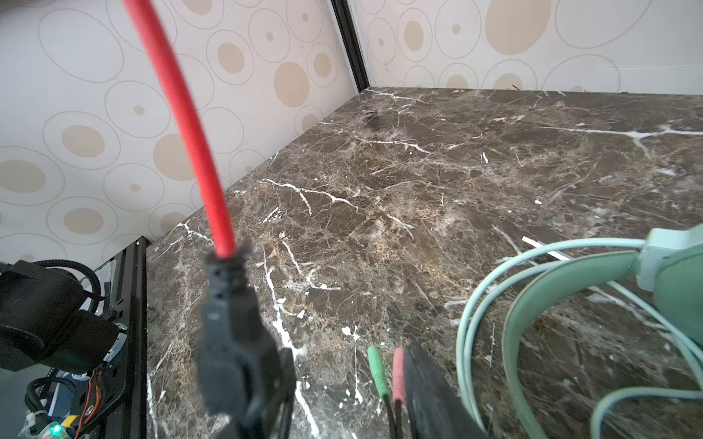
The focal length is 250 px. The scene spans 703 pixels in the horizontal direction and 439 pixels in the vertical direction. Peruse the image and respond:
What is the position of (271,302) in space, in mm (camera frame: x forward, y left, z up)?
(316, 102, -104)

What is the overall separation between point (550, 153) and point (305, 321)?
1.200ft

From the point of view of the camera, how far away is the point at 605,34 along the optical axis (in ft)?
1.18

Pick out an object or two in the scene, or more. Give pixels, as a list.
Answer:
- red cord (182, 113)
- black splitter (228, 304)

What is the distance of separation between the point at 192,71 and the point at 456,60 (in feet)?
1.91

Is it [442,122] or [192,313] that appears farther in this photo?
[442,122]

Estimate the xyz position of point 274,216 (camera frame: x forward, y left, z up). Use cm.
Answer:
(44.8, 14.0, 0.0)

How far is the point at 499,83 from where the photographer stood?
50.1cm

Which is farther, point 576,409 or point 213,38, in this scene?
point 213,38

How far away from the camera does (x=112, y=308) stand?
0.41m

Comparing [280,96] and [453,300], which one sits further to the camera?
[280,96]

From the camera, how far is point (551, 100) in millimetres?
393

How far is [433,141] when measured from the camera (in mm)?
429

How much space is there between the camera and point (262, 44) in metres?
0.61

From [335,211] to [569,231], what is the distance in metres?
0.29

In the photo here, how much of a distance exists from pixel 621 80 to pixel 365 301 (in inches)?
19.37

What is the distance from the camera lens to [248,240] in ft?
1.39

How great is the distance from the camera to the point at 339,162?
0.50 metres
